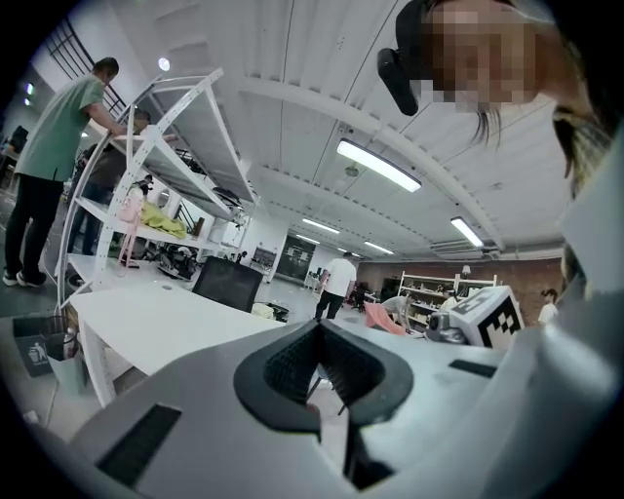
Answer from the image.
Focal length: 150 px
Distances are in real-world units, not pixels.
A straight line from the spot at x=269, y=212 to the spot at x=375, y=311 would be 4.5m long.
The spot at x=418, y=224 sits 3.1m from the camera.
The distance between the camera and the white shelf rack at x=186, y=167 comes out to 0.7m.
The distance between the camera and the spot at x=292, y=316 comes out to 3.1m.
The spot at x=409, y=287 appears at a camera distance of 4.3m.
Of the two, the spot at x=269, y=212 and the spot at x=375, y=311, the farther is the spot at x=269, y=212.
